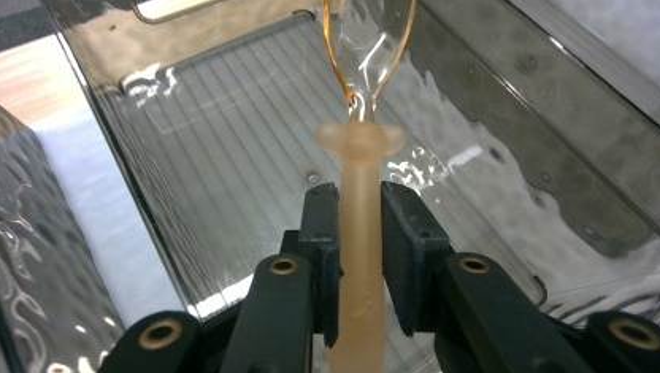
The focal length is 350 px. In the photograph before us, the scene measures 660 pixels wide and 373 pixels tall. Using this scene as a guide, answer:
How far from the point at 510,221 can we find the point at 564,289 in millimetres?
46

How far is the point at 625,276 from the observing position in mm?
192

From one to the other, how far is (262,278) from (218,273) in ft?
0.399

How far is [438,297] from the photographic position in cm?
7.7

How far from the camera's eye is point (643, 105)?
0.249m

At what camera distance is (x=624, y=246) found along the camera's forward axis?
0.135 m

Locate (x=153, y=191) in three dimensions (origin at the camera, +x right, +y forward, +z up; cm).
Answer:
(-10.0, 19.3, -0.3)

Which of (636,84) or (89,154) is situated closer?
(89,154)

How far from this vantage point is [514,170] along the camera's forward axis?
0.166 m

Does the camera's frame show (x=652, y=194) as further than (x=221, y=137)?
No

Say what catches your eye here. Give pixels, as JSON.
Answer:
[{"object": "translucent plastic spoon", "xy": [359, 143]}]

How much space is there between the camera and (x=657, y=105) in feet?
0.818

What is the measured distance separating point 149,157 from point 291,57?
0.116m

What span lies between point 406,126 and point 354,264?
0.484 ft

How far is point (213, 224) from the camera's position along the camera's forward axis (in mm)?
188

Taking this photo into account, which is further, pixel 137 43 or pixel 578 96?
pixel 137 43

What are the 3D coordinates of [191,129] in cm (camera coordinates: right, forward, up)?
(-8.6, 21.3, 3.5)

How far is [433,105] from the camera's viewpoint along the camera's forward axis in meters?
0.196
